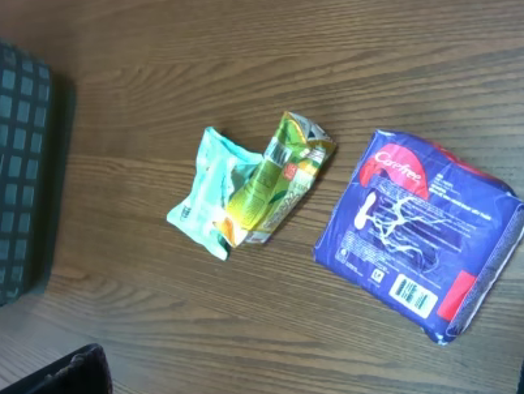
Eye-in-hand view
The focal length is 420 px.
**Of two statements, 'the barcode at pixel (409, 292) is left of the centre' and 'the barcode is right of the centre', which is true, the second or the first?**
The second.

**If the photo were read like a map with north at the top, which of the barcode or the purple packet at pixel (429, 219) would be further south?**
The barcode.

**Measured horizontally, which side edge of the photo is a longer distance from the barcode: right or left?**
Left.

